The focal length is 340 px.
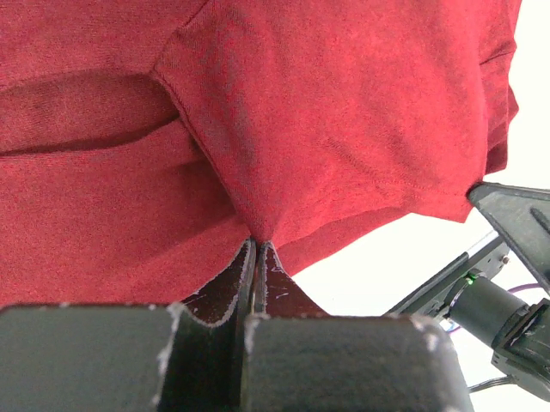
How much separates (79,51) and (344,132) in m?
0.121

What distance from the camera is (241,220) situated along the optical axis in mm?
172

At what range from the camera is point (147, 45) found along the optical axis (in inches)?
4.56

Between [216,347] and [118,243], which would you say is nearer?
[216,347]

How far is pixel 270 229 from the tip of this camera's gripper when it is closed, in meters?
0.017

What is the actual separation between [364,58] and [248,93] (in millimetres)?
66

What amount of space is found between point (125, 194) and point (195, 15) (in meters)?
0.074

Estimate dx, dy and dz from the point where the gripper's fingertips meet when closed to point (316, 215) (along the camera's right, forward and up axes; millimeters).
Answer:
(30, 39, 14)

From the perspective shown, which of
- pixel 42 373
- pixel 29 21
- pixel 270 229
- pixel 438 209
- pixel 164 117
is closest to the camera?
pixel 42 373

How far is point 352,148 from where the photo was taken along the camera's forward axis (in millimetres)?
183

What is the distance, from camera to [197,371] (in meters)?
0.047

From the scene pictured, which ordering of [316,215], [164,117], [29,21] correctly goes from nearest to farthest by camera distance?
[29,21] < [164,117] < [316,215]

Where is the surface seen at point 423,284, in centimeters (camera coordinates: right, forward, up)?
(15.5, 34.8, -7.9)

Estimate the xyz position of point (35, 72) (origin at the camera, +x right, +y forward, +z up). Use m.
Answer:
(-0.074, 0.103, 0.042)

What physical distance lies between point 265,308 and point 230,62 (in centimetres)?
9.6

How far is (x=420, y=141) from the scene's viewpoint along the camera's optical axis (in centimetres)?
20.2

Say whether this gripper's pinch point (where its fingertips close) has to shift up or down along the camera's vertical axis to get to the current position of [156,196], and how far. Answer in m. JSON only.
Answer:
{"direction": "up", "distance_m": 0.023}

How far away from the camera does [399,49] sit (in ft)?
0.559

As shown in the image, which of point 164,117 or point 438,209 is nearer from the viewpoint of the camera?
point 164,117

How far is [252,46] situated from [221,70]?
15 millimetres

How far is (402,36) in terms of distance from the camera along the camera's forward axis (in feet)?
0.550

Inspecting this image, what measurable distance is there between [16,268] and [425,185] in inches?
8.81

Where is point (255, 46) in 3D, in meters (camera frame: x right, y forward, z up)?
(-0.007, 0.130, 0.063)

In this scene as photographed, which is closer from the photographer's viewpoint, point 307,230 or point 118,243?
point 118,243

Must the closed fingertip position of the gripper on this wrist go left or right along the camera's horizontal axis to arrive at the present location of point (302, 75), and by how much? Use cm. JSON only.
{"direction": "right", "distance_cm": 1.8}

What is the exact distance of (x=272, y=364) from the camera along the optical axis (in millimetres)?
30

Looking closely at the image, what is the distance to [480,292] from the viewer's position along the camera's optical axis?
359 millimetres
